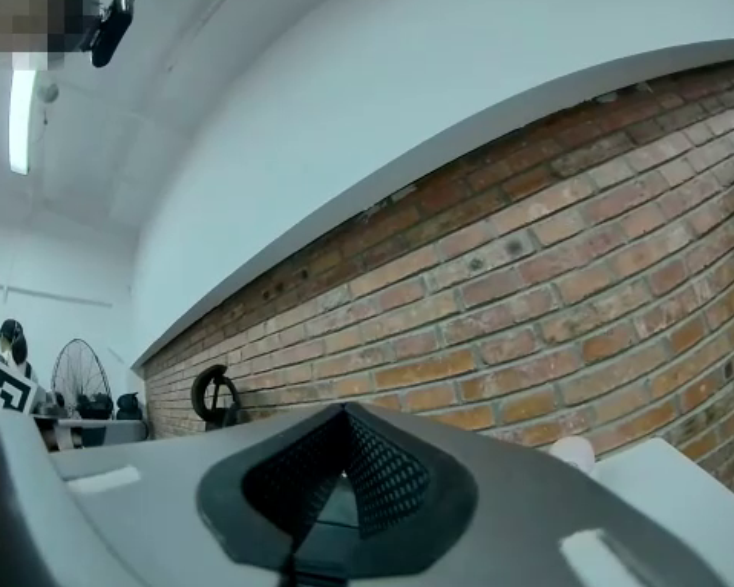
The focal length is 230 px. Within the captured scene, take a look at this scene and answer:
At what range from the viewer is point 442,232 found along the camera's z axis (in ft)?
1.633

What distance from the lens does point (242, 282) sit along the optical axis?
2.449 ft

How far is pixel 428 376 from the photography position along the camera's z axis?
1.531ft

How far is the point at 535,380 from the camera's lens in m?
0.366

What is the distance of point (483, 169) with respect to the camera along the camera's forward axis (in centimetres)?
46.3

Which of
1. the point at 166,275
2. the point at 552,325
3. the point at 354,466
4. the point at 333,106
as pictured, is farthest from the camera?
the point at 166,275

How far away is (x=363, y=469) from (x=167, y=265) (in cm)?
153.4

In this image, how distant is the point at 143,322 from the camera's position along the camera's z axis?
1.296 metres

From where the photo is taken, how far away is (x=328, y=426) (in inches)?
3.53

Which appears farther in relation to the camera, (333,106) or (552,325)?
(333,106)

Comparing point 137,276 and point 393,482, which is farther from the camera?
point 137,276

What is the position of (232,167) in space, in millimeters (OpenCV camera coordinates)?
(-550, -522, 790)

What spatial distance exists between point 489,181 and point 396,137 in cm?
22.7

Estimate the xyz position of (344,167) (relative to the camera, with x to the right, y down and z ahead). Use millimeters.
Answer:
(-49, -283, 478)

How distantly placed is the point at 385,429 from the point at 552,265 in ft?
1.538

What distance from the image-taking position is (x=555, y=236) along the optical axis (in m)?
0.380

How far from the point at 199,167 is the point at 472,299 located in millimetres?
1522

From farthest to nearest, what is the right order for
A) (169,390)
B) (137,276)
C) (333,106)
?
(137,276), (169,390), (333,106)

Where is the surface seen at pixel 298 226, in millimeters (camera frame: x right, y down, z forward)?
(-170, -168, 542)

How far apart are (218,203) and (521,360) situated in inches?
43.44

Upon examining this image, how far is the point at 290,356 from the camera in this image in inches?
26.26

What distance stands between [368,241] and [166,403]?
183.3cm
